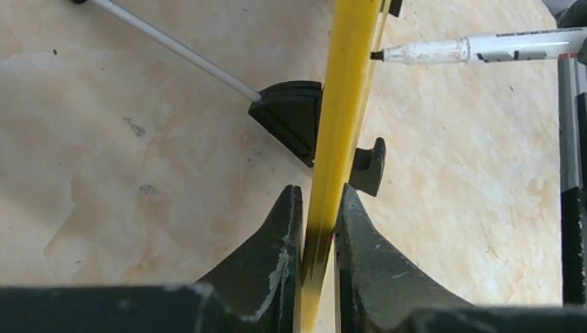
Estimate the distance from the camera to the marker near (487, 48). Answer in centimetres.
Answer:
~16.9cm
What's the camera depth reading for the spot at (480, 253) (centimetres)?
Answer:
~32.9cm
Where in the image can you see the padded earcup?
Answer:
No padded earcup in view
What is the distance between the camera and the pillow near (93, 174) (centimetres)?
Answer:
No pillow visible
